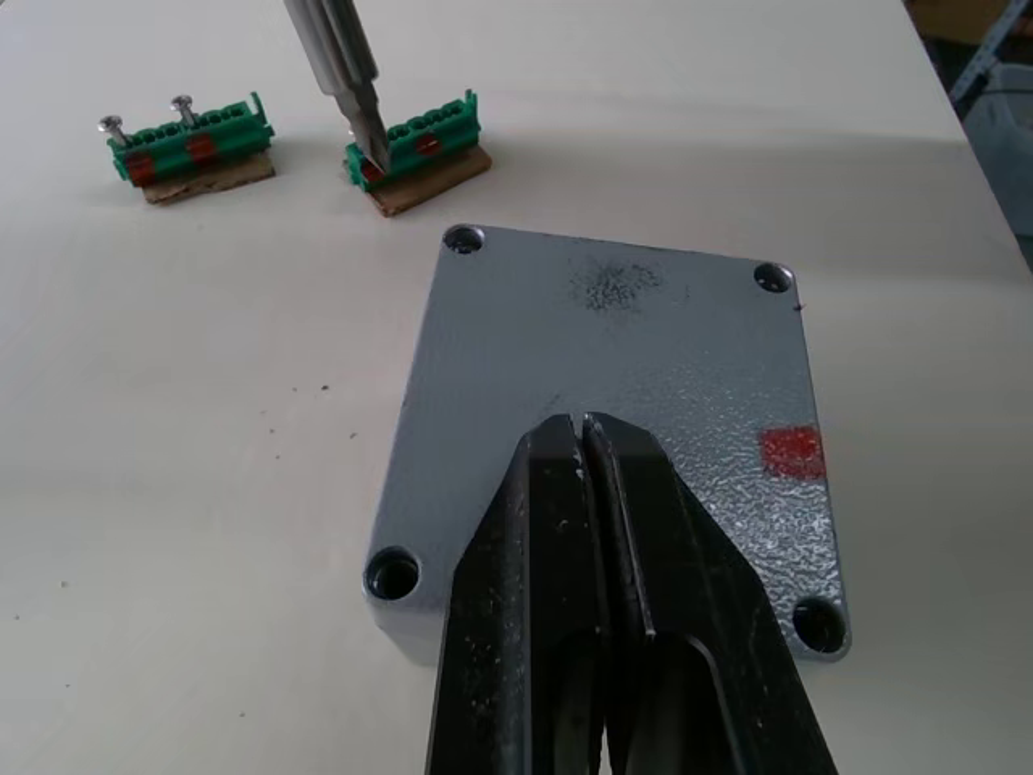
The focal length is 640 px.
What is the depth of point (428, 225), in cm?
20.7
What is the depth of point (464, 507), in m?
0.098
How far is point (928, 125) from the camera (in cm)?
25.4
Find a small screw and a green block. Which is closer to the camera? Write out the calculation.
Small screw: pixel (108, 125), depth: about 18.7 cm
Green block: pixel (446, 129), depth: about 20.9 cm
Comparison: 18.7 < 20.9
Closer to the camera: small screw
